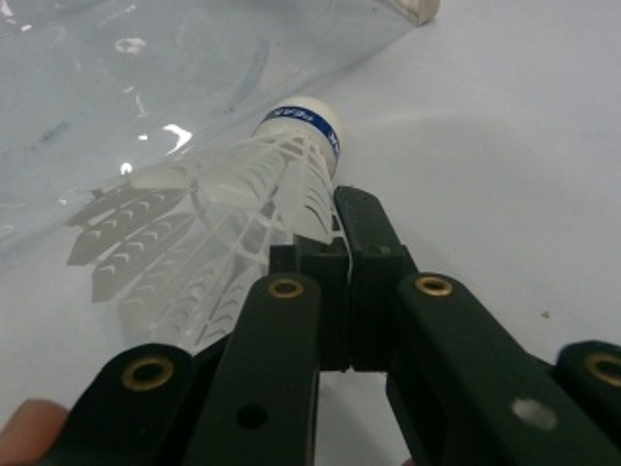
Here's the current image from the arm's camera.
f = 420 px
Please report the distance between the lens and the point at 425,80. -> 16.8 centimeters
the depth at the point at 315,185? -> 10.8 centimeters
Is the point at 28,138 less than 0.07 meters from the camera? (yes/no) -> no
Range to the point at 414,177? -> 14.3 centimeters
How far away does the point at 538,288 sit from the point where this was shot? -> 12.3 centimeters
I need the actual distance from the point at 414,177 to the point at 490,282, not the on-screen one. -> 4.2 centimeters
